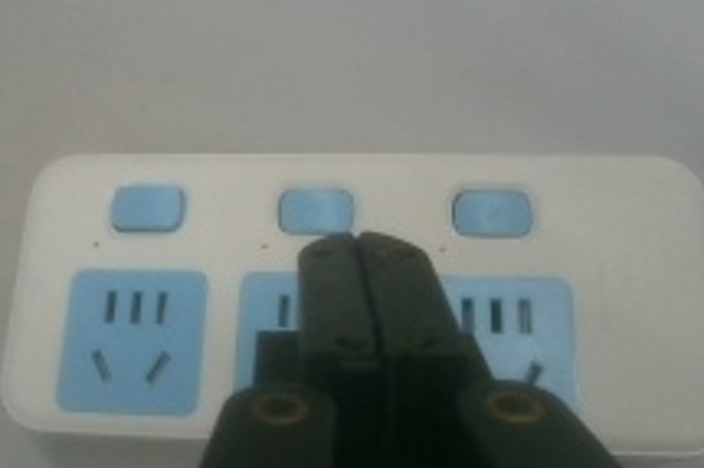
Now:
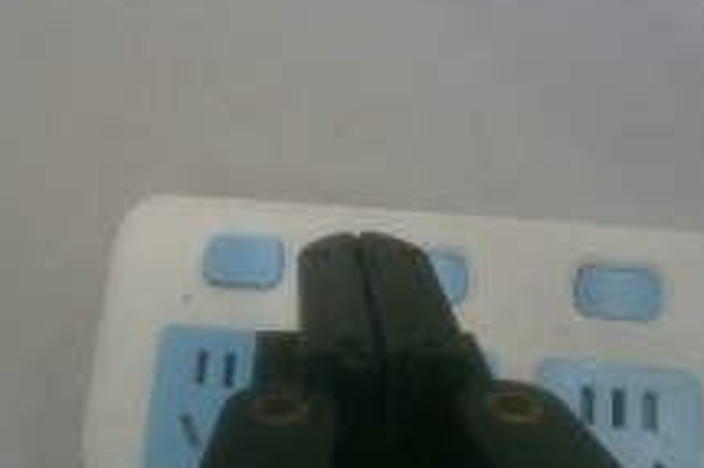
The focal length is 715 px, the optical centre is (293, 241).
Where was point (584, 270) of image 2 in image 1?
[461, 194]
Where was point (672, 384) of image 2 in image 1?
[544, 291]
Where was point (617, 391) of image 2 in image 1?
[494, 300]
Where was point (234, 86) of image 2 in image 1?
[147, 65]
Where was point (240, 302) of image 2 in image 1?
[145, 245]
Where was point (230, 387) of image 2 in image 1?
[137, 323]
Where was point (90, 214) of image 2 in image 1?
[15, 189]
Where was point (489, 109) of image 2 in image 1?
[383, 71]
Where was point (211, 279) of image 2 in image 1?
[117, 227]
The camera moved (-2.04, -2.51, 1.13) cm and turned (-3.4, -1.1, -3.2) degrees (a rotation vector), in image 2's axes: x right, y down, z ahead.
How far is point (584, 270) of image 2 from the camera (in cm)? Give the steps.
Same point in image 1: (461, 194)
Lens distortion: small
Without the rotation = (461, 194) rotated by (3.4, 1.1, 3.2) degrees = (480, 161)
Parallax in y = 161 - 270 = -109 px
Pixels from centre = 161 - 241 = -80 px
Depth = (focal length · move down - pixels from centre · move ahead) / parallax = (715 · (-2.51) - (-80) · 1.13) / (-109) = (-1794.65 - (-90.4)) / (-109) = -1704.25 / (-109) = 15.6 cm
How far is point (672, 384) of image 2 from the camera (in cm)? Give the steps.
Same point in image 1: (544, 291)
Lens distortion: small
Without the rotation = (544, 291) rotated by (3.4, 1.1, 3.2) degrees = (557, 263)
Parallax in y = 263 - 384 = -121 px
Pixels from centre = 263 - 241 = 22 px
Depth = (focal length · move down - pixels from centre · move ahead) / parallax = (715 · (-2.51) - 22 · 1.13) / (-121) = (-1794.65 - 24.86) / (-121) = -1819.51 / (-121) = 15.0 cm
